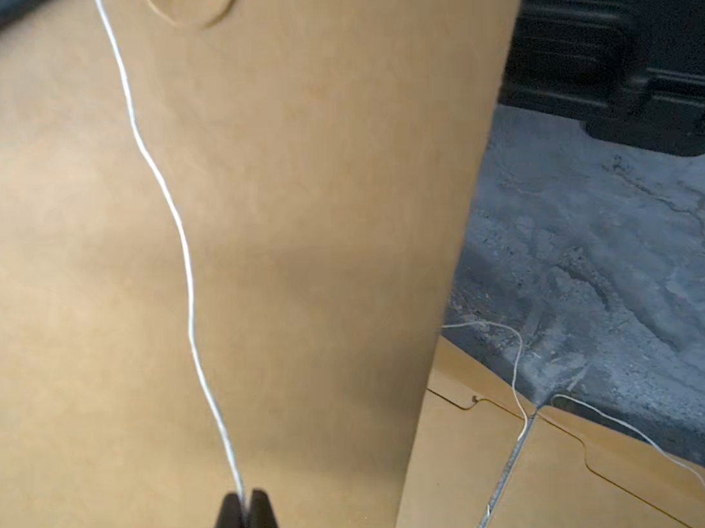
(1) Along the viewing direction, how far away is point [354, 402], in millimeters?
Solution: The camera is 150 mm from point [354, 402].
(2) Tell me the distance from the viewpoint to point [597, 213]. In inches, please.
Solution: About 14.1 in from the camera.
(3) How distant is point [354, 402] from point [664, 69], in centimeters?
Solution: Around 28.5 cm, point to point.
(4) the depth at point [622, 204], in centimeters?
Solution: Depth: 35.8 cm.
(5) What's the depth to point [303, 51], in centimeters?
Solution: It's roughly 11.2 cm from the lens.
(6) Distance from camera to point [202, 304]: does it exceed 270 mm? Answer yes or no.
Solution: No.
